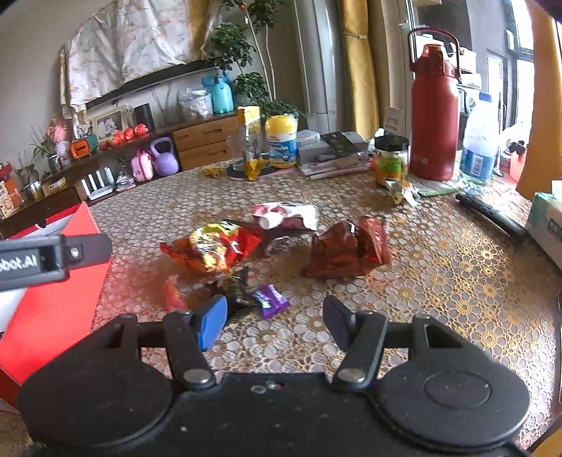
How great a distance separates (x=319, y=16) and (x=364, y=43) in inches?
12.35

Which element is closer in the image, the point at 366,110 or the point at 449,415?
the point at 449,415

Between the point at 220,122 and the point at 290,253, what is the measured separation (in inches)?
55.31

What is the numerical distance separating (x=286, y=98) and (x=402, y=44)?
2.827 ft

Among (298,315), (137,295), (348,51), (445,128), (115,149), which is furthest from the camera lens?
(115,149)

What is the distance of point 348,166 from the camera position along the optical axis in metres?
0.49

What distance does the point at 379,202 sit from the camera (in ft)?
1.27

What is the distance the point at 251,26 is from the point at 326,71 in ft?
1.84

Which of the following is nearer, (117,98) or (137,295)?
(137,295)

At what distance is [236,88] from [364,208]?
1541 millimetres

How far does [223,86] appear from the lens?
1.43m

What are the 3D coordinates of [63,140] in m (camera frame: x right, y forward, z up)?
(-1.630, 1.398, 0.762)

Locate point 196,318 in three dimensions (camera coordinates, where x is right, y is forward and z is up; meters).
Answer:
(-0.030, 0.093, -0.030)

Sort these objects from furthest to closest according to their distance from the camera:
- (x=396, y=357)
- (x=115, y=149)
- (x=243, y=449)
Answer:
(x=115, y=149) > (x=396, y=357) > (x=243, y=449)

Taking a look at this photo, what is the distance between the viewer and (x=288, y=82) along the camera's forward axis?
5.071 ft

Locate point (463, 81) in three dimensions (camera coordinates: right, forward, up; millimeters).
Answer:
(1309, 1234, 1111)

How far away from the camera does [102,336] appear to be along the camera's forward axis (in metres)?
0.07

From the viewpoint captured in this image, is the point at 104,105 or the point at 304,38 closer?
the point at 304,38

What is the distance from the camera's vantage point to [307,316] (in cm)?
23.8

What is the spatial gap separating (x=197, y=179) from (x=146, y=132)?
4.412ft

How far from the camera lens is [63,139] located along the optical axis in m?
1.39

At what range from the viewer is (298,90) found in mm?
1582

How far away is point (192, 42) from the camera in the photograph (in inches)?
51.14
